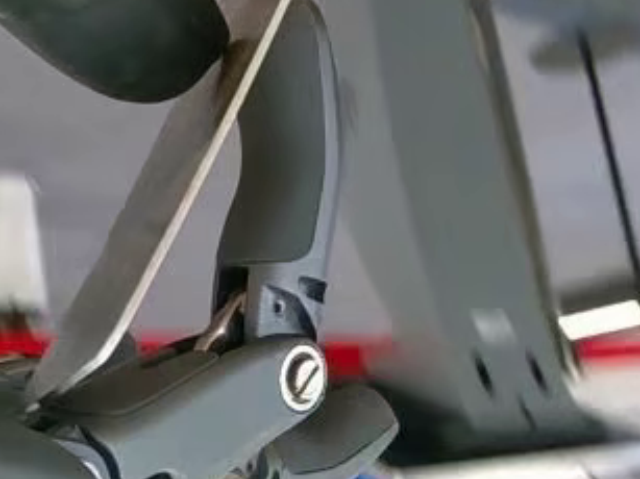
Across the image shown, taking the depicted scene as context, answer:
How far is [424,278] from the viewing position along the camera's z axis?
1.18 m

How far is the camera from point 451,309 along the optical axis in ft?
3.88

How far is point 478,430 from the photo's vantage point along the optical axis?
1.11 m

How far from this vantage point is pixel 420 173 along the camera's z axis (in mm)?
1244

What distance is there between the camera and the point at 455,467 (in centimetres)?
105.6

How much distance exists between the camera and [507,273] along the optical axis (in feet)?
4.17

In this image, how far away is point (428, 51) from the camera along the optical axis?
1329 mm

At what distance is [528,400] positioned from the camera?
118.7cm
